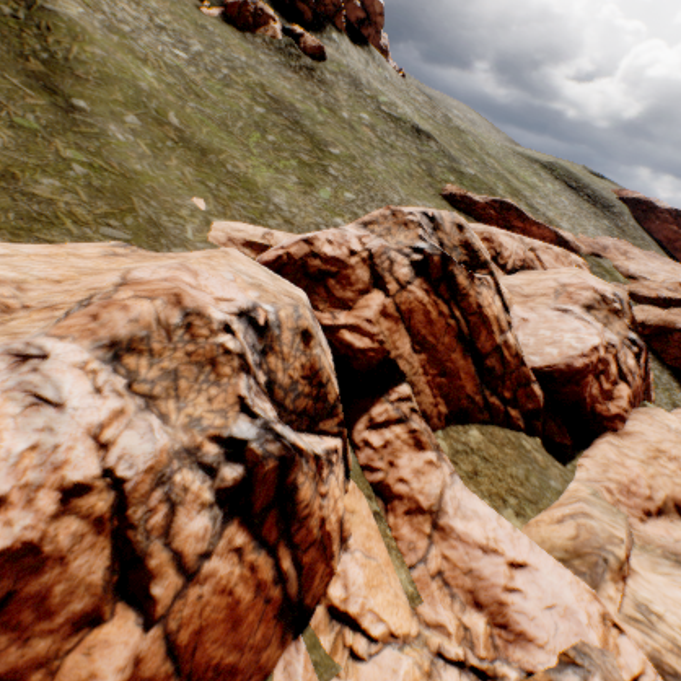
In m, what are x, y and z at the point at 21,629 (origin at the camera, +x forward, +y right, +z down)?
(9.76, -5.16, 4.62)

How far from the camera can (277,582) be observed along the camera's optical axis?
559 inches

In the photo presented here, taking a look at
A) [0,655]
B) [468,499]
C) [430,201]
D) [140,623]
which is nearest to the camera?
[0,655]

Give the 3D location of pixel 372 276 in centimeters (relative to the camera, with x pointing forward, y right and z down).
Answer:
(2453, 158, -319)

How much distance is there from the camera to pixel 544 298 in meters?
35.9

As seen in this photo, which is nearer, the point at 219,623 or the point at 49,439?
the point at 49,439

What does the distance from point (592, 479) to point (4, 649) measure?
2522 centimetres

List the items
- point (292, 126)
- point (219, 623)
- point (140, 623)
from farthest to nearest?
1. point (292, 126)
2. point (219, 623)
3. point (140, 623)

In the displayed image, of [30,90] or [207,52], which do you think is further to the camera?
[207,52]

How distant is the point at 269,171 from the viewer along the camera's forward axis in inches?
1399

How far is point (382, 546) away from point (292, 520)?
579 centimetres

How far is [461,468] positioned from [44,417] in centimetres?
1757

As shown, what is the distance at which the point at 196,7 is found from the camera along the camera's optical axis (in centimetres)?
5281

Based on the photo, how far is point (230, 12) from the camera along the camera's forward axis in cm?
5612

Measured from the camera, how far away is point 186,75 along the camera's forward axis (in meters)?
39.4

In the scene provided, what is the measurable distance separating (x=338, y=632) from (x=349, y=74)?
60.1 m

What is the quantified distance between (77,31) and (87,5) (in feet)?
23.3

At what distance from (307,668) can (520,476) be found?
44.3ft

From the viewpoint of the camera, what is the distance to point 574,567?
65.5ft

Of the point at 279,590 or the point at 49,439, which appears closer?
the point at 49,439

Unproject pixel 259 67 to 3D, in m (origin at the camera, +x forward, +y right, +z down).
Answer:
(50.05, -8.06, -27.62)

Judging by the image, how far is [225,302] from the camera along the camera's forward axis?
15.3m

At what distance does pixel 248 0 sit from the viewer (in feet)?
184
